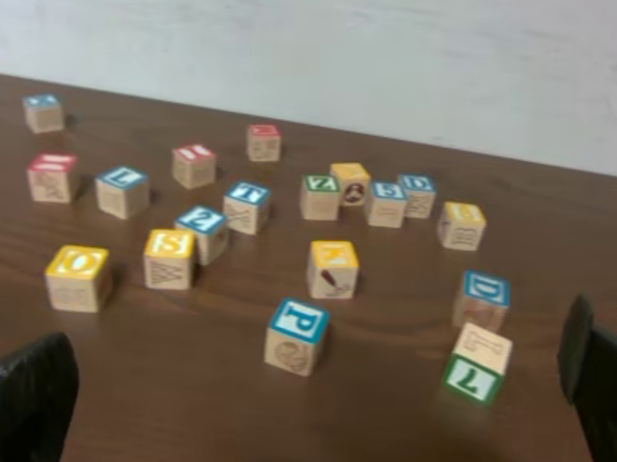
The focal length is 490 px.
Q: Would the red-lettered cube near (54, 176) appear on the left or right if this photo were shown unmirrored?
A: left
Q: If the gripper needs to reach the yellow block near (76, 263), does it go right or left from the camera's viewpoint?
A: left
